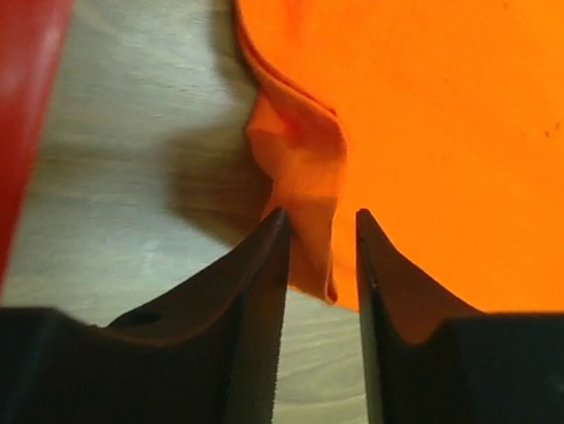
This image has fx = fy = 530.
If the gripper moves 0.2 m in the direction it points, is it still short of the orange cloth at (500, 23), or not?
no
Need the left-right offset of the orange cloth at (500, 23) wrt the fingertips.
right: 0.092 m
